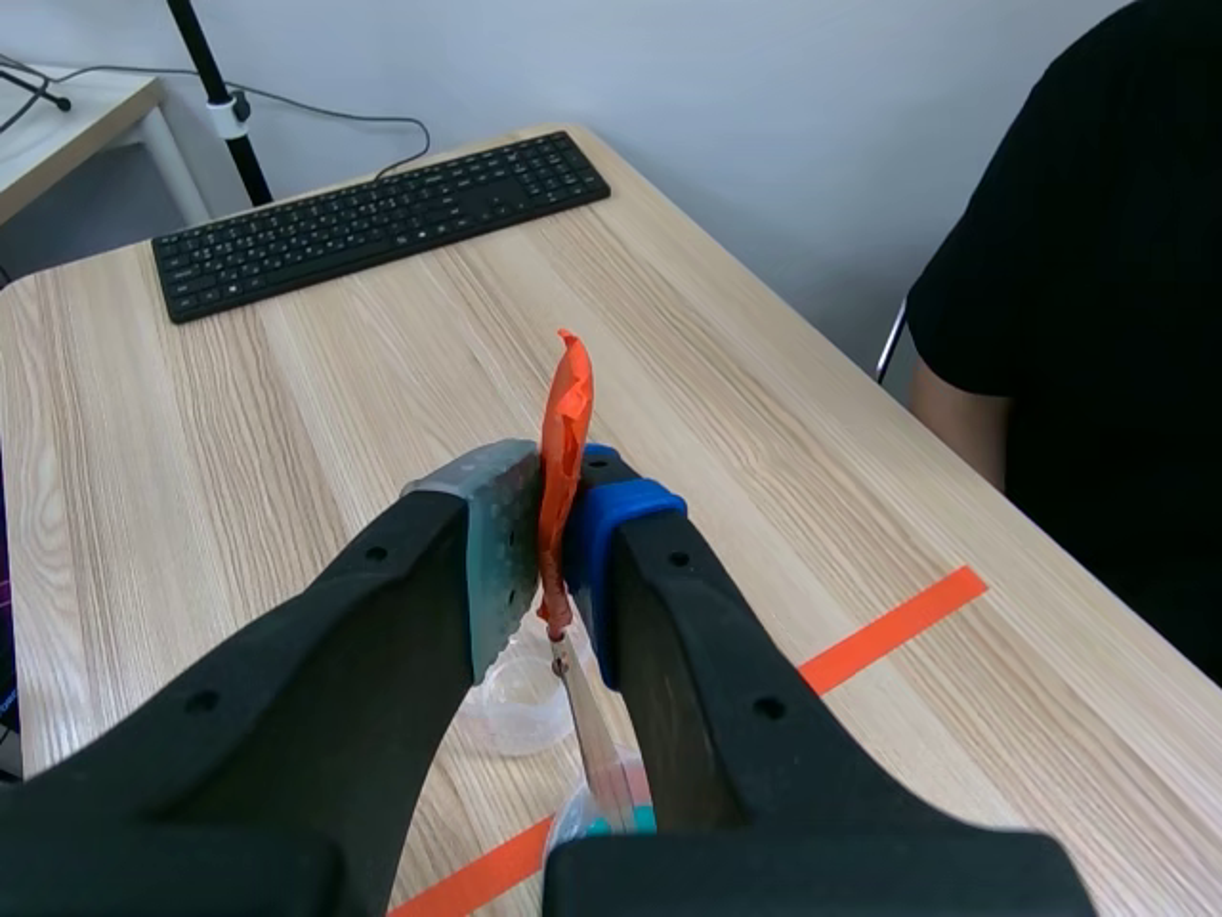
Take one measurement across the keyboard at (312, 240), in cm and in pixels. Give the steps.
Actual size ≈ 41.9 cm
Edges: (160, 283), (590, 162)
Size in pixels = √((590 - 160)² + (283 - 162)²) = 447 px
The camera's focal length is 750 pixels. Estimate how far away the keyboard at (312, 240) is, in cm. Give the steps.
Distance = focal length · actual size / size in pixels = 750 · 41.9 / 447 = 70.3 cm
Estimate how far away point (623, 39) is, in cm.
77.3
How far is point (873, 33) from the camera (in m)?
0.728
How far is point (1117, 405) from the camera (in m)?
0.504
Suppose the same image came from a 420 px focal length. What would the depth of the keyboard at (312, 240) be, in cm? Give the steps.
Distance = focal length · actual size / size in pixels = 420 · 41.9 / 447 = 39.4 cm
